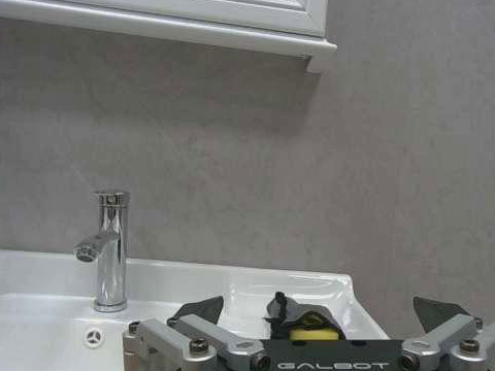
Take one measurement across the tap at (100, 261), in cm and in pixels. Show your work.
Actual size: about 19.2 cm
Opposite edges: (99, 310), (102, 191)
Size in the image = sqrt((102 - 99)^2 + (310 - 191)^2) = 119 px
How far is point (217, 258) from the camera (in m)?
0.73
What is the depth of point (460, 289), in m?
0.79
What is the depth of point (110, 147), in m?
0.69
